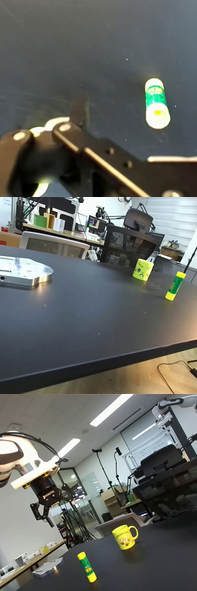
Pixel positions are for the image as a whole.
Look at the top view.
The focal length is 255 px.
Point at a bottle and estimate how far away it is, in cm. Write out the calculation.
Location: (156, 100)
Edges: (145, 103), (166, 103)
Apparent span = 166 - 145 = 21 px
Real span ≈ 2.8 cm
Distance from the camera = focal length * real span / apparent span = 255 * 2.8 / 21 = 34.0 cm
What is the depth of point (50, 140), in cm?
11.4
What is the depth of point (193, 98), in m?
0.441
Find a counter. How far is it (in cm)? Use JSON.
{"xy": [82, 17], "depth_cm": 41.7}
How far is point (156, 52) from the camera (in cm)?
42.2
